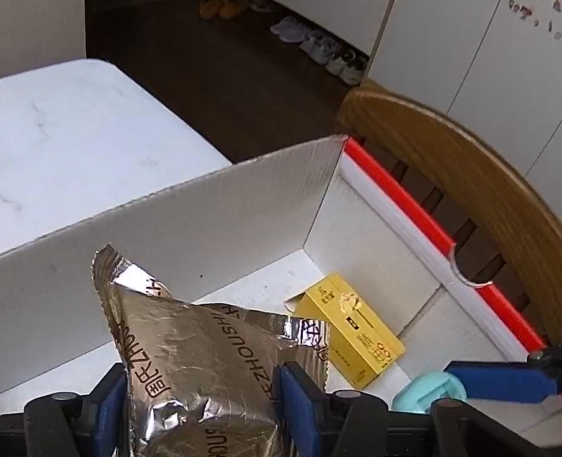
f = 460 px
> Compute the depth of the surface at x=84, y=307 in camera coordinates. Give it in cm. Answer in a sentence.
The camera is separated from the surface at x=84, y=307 by 22.8 centimeters.
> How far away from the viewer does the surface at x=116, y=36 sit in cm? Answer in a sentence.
Seen from the camera, the surface at x=116, y=36 lies at a depth of 201.1 centimeters.
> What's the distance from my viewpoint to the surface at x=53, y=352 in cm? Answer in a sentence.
Seen from the camera, the surface at x=53, y=352 lies at a depth of 23.5 centimeters.
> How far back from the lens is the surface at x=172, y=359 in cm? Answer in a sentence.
The surface at x=172, y=359 is at a depth of 12.5 centimeters.
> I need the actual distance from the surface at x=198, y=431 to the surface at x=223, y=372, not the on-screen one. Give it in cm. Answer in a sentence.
The segment joining the surface at x=198, y=431 and the surface at x=223, y=372 has a length of 1.9 centimeters.
